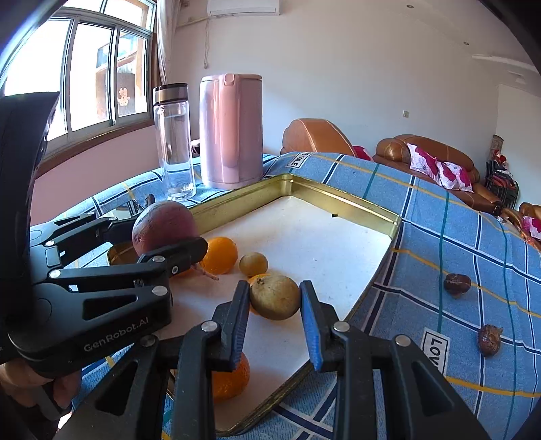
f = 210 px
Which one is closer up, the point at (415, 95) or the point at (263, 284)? Looking at the point at (415, 95) and the point at (263, 284), the camera sits closer to the point at (263, 284).
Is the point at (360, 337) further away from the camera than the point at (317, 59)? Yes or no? no
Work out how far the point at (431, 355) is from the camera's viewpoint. The scene depth at the point at (431, 355) is 12.1 centimeters.
